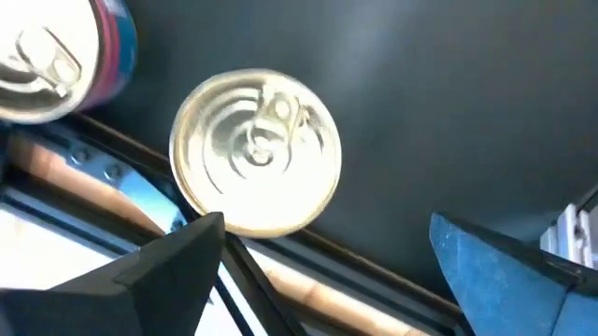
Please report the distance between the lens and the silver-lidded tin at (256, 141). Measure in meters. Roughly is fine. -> about 0.15 m
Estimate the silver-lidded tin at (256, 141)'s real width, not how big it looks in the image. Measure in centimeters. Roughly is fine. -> about 9 cm
